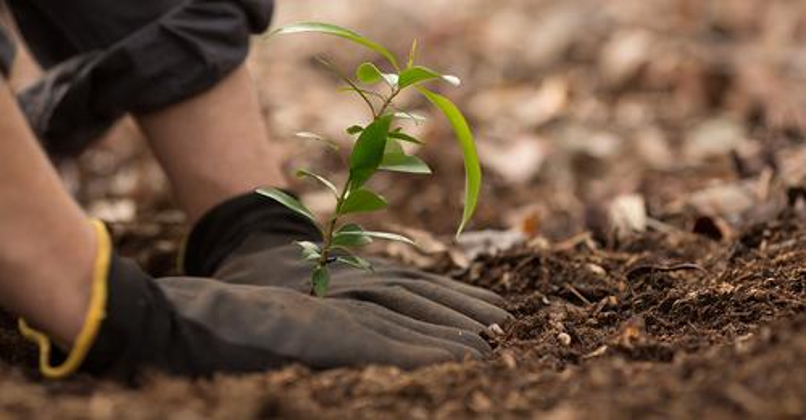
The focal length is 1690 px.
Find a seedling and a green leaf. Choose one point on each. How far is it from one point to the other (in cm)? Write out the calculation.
Seedling: at (374, 155), depth ≈ 90.0 cm
Green leaf: at (466, 150), depth ≈ 89.0 cm
Gap across the image ≈ 4.9 cm
Depth gap = 90.0 - 89.0 = 1.0 cm
Distance = √(gap across the image² + depth gap²) = √(4.9² + 1.0²) = 5.0 cm
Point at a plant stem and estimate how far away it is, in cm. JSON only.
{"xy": [332, 226], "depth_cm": 90.3}
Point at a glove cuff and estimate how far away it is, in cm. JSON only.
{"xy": [89, 319], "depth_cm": 81.0}
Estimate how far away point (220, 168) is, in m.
1.082
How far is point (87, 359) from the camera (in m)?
0.813
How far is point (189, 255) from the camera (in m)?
1.073
